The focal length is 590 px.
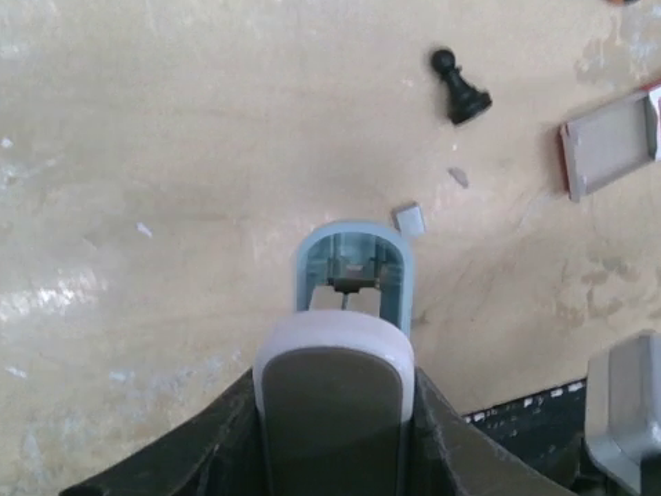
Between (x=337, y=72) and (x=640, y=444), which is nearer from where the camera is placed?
(x=640, y=444)

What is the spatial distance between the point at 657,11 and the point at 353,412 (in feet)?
0.931

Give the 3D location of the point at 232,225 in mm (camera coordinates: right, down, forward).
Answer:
(-42, -9, 265)

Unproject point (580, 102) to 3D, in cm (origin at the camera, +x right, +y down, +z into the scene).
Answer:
(12.6, -7.3, 29.4)

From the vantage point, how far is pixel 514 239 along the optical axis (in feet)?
1.011

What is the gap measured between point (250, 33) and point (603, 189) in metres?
0.202

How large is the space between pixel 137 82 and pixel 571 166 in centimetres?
20.7

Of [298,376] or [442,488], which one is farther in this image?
[298,376]

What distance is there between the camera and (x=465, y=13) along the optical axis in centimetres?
26.4

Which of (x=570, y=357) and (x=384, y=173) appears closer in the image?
(x=384, y=173)

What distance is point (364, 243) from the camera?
0.137 m

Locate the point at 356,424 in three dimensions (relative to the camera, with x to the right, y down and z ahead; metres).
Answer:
(0.005, 0.033, 0.110)

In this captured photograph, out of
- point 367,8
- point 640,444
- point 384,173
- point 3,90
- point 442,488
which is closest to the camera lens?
point 442,488

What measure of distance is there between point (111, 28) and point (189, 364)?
0.476 ft

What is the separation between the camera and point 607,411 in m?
0.169

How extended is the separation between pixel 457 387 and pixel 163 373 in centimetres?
15.9

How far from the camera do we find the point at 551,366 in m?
0.343

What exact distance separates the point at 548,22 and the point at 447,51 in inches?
2.23

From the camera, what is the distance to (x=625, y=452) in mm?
159

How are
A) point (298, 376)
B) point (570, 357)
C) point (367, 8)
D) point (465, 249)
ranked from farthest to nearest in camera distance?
1. point (570, 357)
2. point (465, 249)
3. point (367, 8)
4. point (298, 376)

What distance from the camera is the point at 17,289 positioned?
9.79 inches

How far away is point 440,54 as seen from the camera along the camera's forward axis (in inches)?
10.25

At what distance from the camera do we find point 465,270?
30.5 cm
